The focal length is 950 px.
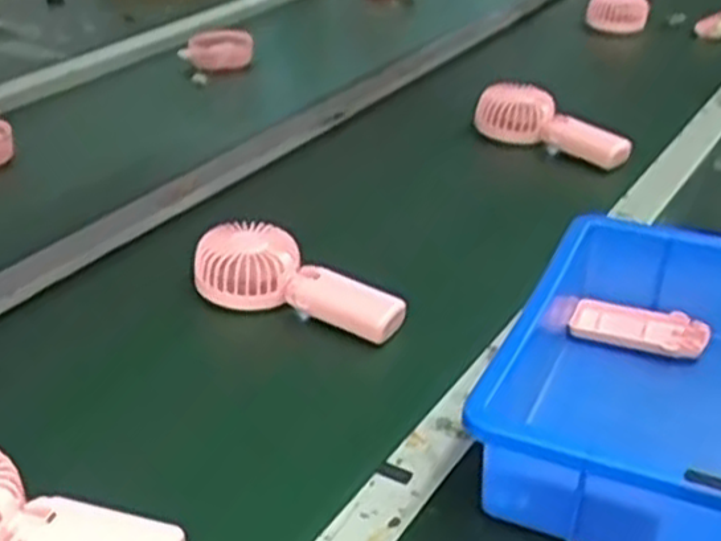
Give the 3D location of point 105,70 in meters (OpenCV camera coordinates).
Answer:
(-0.341, -0.267, 1.263)

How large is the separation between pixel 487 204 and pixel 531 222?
0.061m

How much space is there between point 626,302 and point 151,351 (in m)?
0.395

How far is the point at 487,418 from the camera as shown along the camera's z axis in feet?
1.722

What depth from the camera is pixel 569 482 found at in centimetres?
52.7

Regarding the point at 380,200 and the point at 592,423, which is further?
the point at 380,200

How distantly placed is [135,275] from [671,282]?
0.430 metres

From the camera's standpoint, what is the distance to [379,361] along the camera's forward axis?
0.778 meters

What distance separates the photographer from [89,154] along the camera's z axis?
1.251 m

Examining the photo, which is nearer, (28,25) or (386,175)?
(386,175)

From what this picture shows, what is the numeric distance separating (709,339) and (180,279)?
16.46 inches

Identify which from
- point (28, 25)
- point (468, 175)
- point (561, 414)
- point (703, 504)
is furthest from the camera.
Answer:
point (28, 25)

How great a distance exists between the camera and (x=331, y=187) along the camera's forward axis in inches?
52.66

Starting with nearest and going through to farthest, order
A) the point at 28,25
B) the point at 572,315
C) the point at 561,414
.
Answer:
1. the point at 561,414
2. the point at 572,315
3. the point at 28,25

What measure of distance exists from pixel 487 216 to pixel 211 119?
0.412 metres

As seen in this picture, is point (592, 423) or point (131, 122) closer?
point (592, 423)

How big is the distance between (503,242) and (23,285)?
70.7cm

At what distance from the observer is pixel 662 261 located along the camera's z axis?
0.738 meters

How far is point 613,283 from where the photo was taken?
752 mm

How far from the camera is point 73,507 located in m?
0.537

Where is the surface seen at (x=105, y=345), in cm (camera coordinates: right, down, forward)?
(-22.2, 6.5, 81.4)

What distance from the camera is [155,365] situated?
0.817 meters

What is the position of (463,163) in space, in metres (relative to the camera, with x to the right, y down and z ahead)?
(0.132, -0.137, 1.245)
